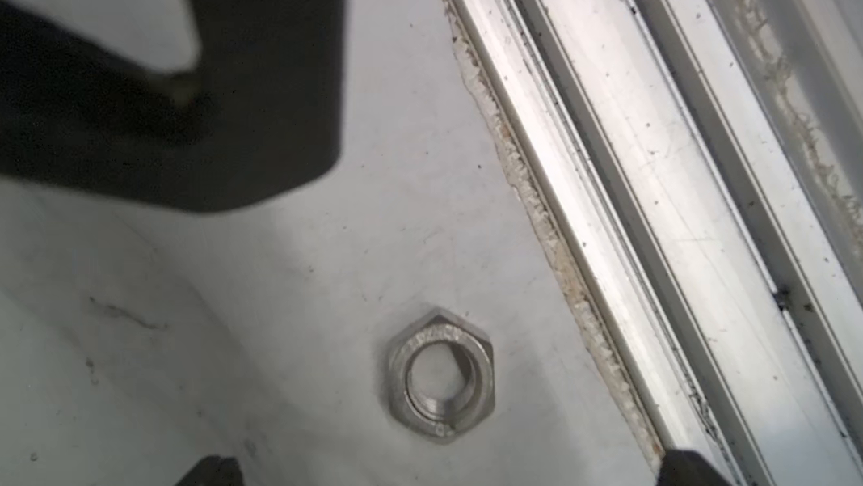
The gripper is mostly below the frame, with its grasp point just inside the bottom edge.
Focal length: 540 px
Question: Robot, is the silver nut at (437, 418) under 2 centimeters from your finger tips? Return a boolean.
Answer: False

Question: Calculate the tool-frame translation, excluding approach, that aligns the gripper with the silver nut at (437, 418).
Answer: 0.3 centimeters to the right; 2.1 centimeters down

